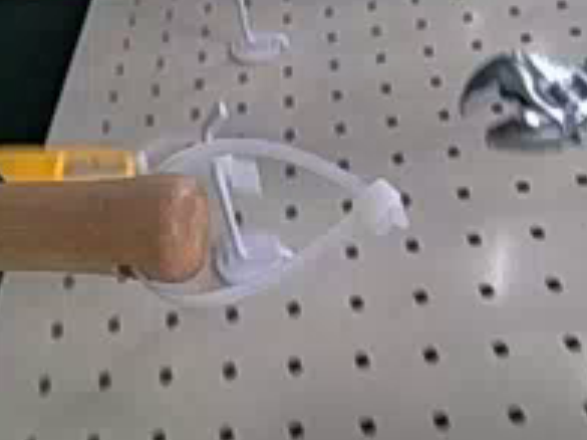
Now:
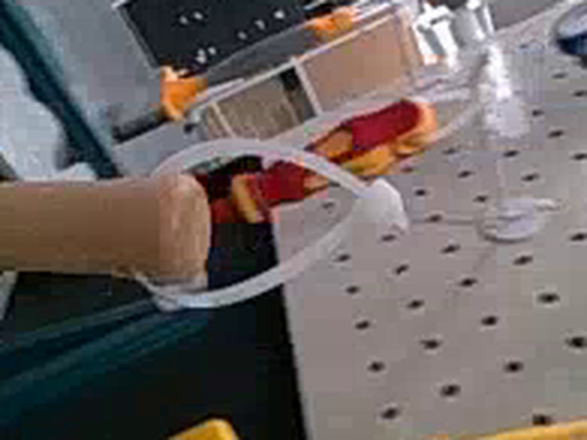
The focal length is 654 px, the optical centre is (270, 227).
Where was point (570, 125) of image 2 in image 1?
out of view
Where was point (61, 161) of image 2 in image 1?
out of view
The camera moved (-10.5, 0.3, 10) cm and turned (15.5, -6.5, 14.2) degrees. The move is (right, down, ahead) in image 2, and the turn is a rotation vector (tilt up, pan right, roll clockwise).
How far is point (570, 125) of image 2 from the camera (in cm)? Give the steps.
Same point in image 1: out of view, so can't triangulate
Depth by eye ≈ 38.9 cm
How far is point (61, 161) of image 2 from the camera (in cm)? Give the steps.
Same point in image 1: out of view, so can't triangulate
Depth by eye ≈ 46.5 cm
